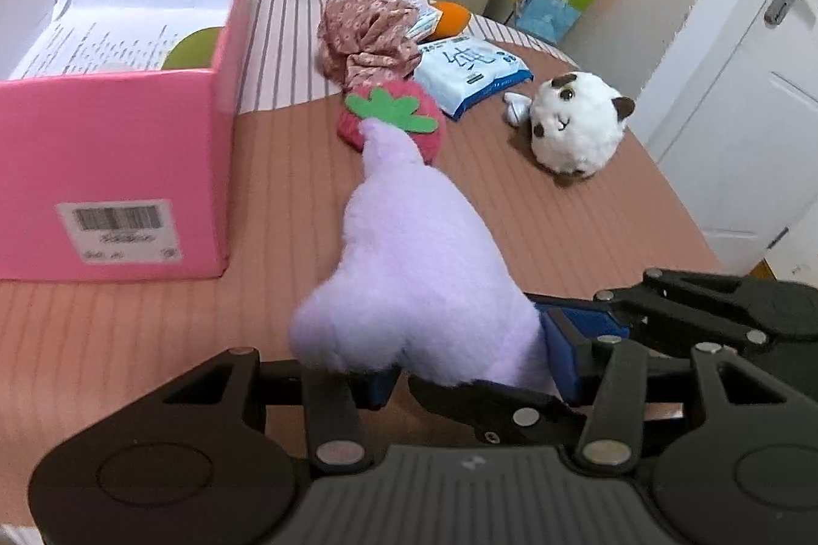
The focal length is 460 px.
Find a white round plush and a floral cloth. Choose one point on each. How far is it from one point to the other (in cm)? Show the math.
White round plush: pixel (579, 126), depth ≈ 28.7 cm
Floral cloth: pixel (369, 35), depth ≈ 26.8 cm
Offset in the image plane ≈ 14.6 cm
Depth offset = 28.7 - 26.8 = 1.9 cm
Distance = √(offset in the image plane² + depth offset²) = √(14.6² + 1.9²) = 14.7 cm
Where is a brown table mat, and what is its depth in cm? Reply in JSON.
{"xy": [162, 327], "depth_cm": 15.7}
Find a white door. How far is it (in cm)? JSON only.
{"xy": [801, 53], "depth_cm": 71.4}
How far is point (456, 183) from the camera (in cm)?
28.7
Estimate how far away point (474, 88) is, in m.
0.339
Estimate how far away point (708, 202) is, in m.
1.036
